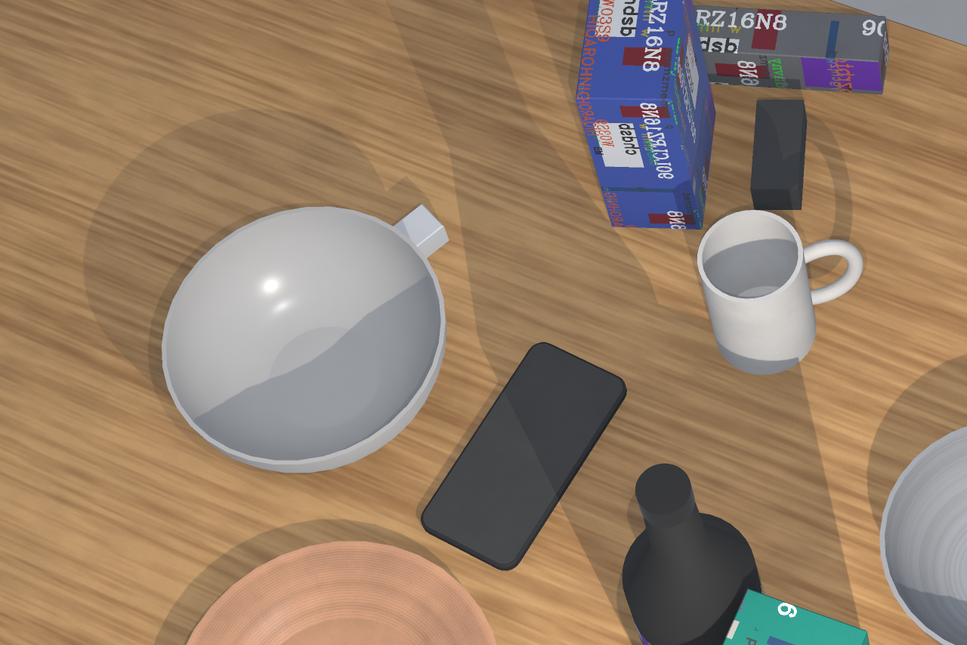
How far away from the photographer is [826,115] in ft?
6.80

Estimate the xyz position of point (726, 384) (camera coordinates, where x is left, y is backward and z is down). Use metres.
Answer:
(-0.158, -1.992, 0.040)

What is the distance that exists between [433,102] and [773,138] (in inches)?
9.79

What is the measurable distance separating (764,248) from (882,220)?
0.339 ft

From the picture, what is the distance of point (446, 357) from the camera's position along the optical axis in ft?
6.69

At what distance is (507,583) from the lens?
76.93 inches

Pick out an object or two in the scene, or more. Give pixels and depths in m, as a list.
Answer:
- bowl (305,339): 2.059 m
- block (423,230): 2.062 m

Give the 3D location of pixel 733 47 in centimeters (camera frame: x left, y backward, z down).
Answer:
(-16.8, -206.1, -18.5)

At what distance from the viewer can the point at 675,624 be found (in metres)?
1.71

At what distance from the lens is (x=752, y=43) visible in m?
2.06

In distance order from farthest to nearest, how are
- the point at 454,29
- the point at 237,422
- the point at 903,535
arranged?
the point at 454,29
the point at 237,422
the point at 903,535

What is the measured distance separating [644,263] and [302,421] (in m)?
0.25

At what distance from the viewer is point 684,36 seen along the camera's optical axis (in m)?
1.95

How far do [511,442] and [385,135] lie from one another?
0.26 metres

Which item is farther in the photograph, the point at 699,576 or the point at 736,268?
the point at 736,268

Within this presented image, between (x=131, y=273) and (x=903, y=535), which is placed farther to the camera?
(x=131, y=273)

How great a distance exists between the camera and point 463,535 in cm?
196.6

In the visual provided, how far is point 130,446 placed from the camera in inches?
80.68
